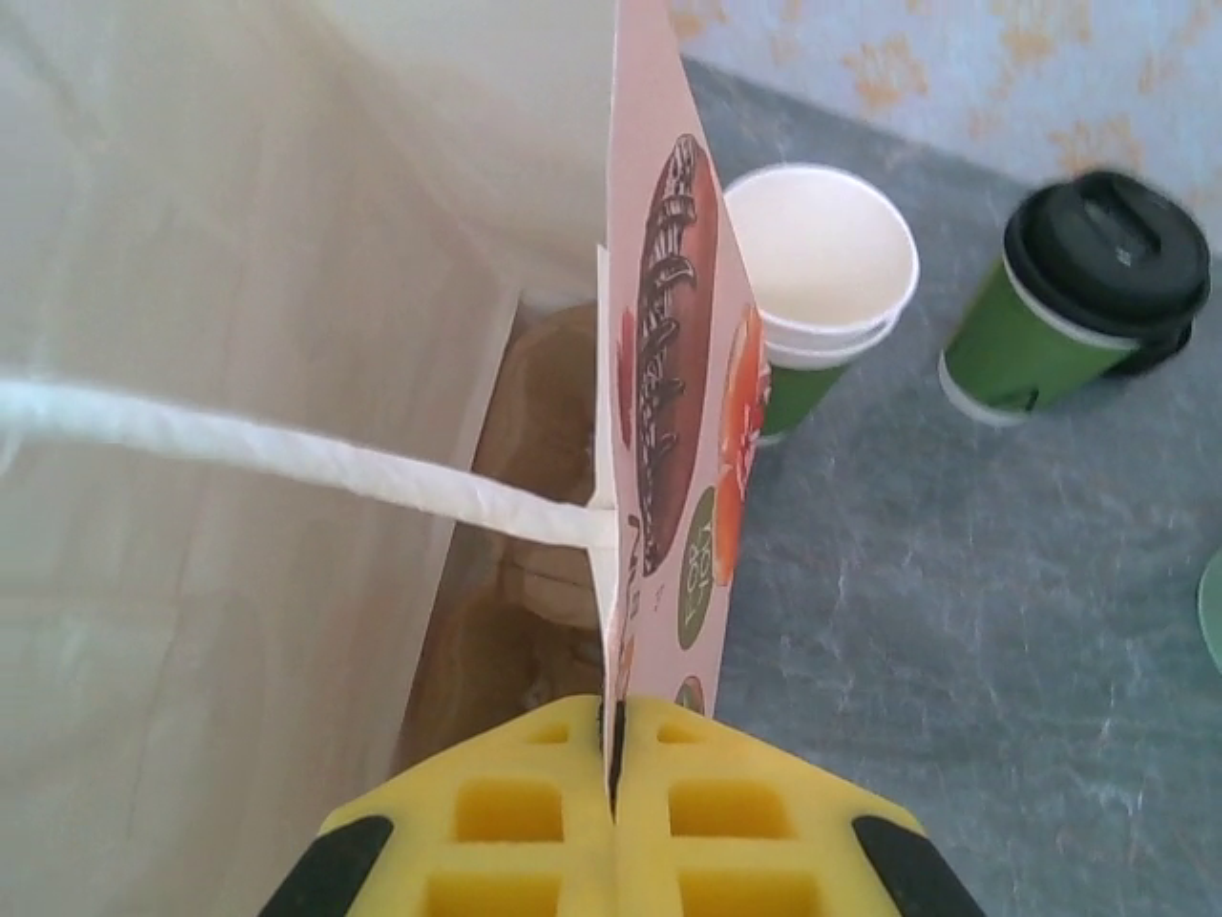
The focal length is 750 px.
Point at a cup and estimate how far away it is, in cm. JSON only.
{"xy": [1096, 287], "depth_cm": 31.5}
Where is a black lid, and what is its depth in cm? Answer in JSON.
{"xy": [1100, 247], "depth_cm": 32.2}
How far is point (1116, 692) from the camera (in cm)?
35.8
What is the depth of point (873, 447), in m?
0.409
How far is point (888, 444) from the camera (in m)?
0.411
